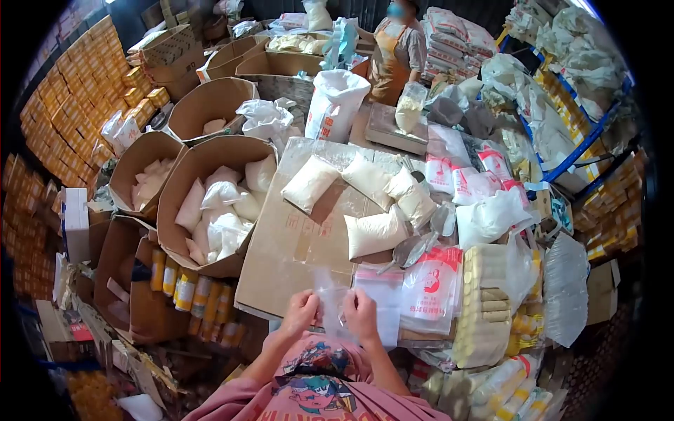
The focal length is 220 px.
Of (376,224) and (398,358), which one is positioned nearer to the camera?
(376,224)

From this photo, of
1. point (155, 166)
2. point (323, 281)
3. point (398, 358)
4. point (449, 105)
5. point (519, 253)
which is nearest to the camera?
point (323, 281)

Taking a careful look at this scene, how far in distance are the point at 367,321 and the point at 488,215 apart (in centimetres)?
79.6

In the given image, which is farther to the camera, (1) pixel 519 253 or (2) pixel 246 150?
(2) pixel 246 150

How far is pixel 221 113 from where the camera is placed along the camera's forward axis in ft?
6.015

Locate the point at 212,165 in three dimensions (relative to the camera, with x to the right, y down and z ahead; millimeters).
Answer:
(-802, -293, 1326)

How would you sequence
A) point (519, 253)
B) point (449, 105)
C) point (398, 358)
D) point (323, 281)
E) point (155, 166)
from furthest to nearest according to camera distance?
point (449, 105) > point (155, 166) > point (398, 358) > point (519, 253) > point (323, 281)

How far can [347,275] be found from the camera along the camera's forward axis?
85.4 centimetres

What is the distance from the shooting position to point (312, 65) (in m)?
1.903

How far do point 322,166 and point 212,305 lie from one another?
0.997 meters

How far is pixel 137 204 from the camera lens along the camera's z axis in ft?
4.391

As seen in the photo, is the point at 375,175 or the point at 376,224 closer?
the point at 376,224

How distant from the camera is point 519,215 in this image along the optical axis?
2.432 feet

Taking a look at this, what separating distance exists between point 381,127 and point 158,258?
1.482m

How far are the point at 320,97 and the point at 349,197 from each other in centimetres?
57.9

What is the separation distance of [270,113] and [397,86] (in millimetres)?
956

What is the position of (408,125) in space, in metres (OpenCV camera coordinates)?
(0.428, -0.438, 1.038)

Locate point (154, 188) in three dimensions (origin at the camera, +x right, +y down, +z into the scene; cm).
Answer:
(-152.4, -16.4, 144.3)

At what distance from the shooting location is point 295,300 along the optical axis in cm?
41.2

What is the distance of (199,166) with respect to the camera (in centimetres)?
121.5

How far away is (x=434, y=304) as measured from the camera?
30.28 inches

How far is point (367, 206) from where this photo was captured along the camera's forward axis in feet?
3.196

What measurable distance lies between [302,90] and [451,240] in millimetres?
1450
